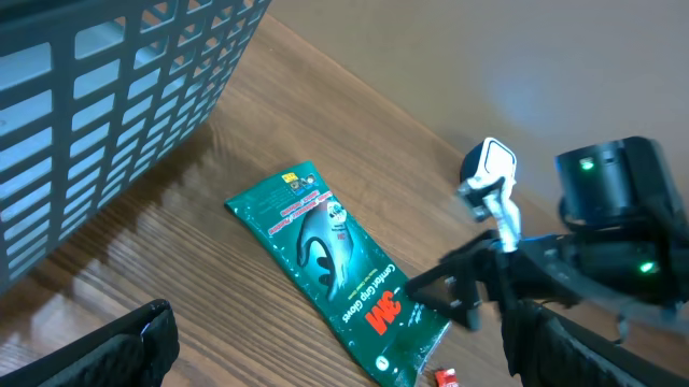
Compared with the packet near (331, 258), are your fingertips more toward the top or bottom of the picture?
bottom
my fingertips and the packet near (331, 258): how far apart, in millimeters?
326
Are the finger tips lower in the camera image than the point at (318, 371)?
no
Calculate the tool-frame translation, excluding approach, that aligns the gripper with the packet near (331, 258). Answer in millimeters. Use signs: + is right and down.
-18, 181
